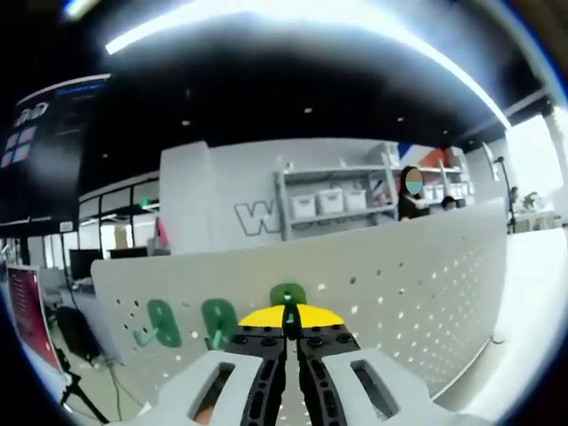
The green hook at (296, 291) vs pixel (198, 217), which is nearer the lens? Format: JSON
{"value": "green hook at (296, 291)"}

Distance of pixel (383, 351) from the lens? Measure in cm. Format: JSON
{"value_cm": 13.2}

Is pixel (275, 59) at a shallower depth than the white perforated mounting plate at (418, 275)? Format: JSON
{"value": false}

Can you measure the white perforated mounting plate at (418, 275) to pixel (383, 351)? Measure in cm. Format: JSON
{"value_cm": 8.2}

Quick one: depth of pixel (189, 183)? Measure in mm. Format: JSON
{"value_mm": 2348}

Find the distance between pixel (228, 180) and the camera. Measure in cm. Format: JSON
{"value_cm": 259.4}

